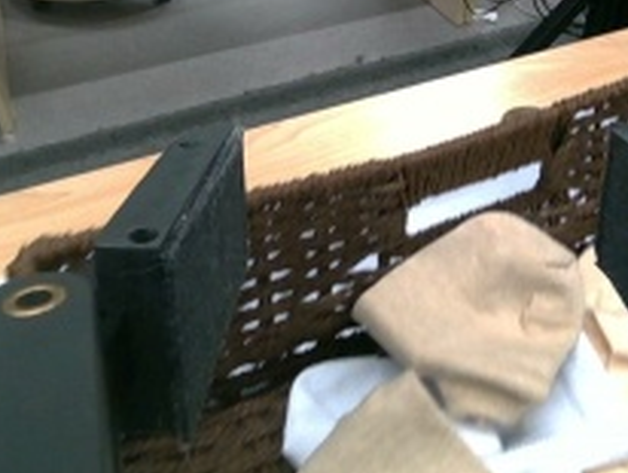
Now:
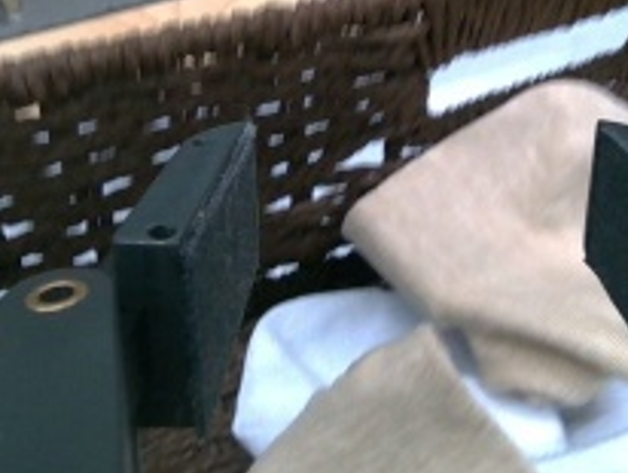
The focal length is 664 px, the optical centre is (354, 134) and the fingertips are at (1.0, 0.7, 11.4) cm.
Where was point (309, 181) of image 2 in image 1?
[330, 281]
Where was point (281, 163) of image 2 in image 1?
[313, 269]
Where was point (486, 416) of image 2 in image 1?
[449, 425]
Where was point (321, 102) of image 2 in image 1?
[340, 229]
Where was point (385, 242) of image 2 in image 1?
[381, 320]
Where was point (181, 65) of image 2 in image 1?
[263, 210]
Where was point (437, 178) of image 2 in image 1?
[413, 277]
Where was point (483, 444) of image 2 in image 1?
[448, 443]
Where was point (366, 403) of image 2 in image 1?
[374, 418]
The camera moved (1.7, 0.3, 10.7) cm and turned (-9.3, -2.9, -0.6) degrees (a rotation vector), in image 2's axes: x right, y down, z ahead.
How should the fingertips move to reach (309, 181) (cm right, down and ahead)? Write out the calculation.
Match in image 1: (330, 281)
Lens distortion: small
Without the rotation = (330, 281) rotated by (9.3, 2.9, 0.6) degrees = (363, 171)
Shift in x = 363 − 309 = 54 px
Pixels from centre = 363 − 354 = 9 px
Depth = (focal length × move right − pixels from centre × move ahead) / shift = (664 × 1.7 − 9 × 10.7) / 54 = (1128.8 − 96.3) / 54 = 1032.5 / 54 = 19.1 cm
Right of the camera = (x − centre x) × depth / focal length = (309 − 354) × 19.1 / 664 = -1.3 cm
Down from the camera = (y − centre y) × depth / focal length = (181 − 134) × 19.1 / 664 = 1.4 cm
From the fingertips = (right, down, depth) − fingertips = (-1.3, 1.4, 19.1) − (1.0, 0.7, 11.4) = (-2.3, 0.7, 7.7) cm
If I closed now, would that point be between the fingertips? no
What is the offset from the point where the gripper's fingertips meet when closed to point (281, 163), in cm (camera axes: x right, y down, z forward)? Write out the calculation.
Match in image 1: (313, 269)
Lens distortion: small
Without the rotation = (313, 269) rotated by (9.3, 2.9, 0.6) degrees = (346, 159)
Shift in x = 346 − 281 = 65 px
Pixels from centre = 346 − 354 = -8 px
Depth = (focal length × move right − pixels from centre × move ahead) / shift = (664 × 1.7 − (-8) × 10.7) / 65 = (1128.8 − (-85.6)) / 65 = 1214.4 / 65 = 18.7 cm
Right of the camera = (x − centre x) × depth / focal length = (281 − 354) × 18.7 / 664 = -2.1 cm
Down from the camera = (y − centre y) × depth / focal length = (163 − 134) × 18.7 / 664 = 0.8 cm
From the fingertips = (right, down, depth) − fingertips = (-2.1, 0.8, 18.7) − (1.0, 0.7, 11.4) = (-3.1, 0.1, 7.3) cm
If I closed now, would that point be between the fingertips? no
